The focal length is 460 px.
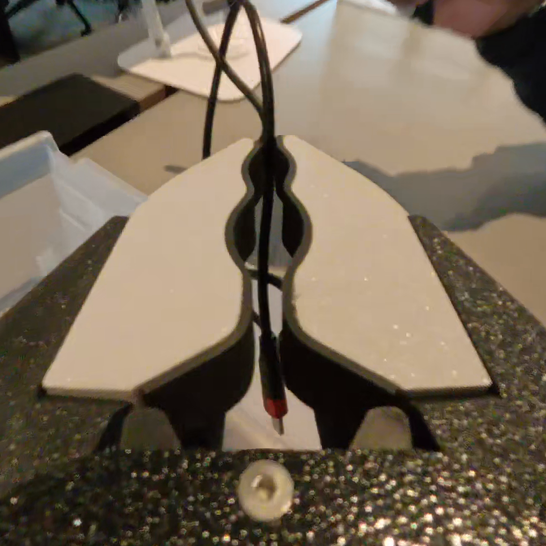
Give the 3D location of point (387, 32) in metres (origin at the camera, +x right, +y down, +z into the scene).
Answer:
(0.176, -0.364, 0.626)

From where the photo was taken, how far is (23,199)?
26.3 centimetres

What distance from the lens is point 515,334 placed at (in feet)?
0.241

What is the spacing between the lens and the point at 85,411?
6.5 cm

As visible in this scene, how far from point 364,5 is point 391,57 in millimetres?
189

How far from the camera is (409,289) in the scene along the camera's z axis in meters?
0.080

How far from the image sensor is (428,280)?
0.267ft

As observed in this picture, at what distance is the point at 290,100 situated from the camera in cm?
48.5

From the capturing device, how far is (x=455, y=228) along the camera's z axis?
0.385 metres

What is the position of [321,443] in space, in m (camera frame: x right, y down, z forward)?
(0.027, 0.087, 0.268)

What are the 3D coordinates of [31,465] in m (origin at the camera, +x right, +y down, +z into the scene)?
(-0.029, 0.022, 0.060)

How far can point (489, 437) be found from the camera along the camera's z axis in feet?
0.206

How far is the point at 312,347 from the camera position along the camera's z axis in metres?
0.072
